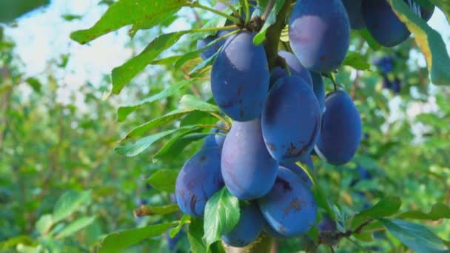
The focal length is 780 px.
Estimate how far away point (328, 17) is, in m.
0.397
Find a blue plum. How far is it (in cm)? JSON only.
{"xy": [240, 78], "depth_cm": 39.9}
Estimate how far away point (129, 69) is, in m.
0.420
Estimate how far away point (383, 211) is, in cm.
50.3
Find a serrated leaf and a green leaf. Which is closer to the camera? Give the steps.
Serrated leaf: pixel (151, 99), depth ≈ 47.2 cm
Green leaf: pixel (142, 60), depth ≈ 41.8 cm
Compare the depths: 41.8 < 47.2
Closer to the camera: green leaf
